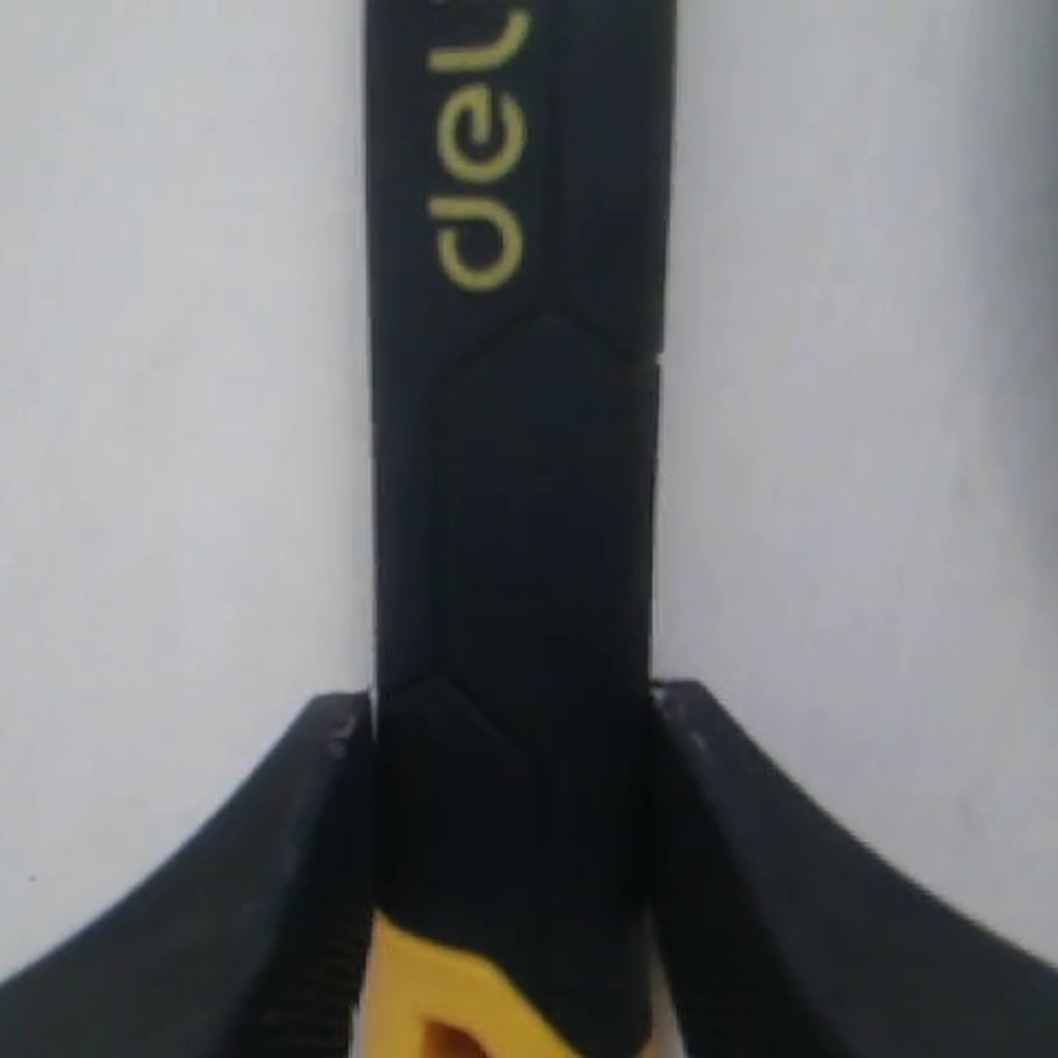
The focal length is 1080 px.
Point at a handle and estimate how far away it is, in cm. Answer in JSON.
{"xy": [514, 115], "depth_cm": 9.4}
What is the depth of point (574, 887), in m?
0.099
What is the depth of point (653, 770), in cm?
10.1
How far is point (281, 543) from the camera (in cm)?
12.7
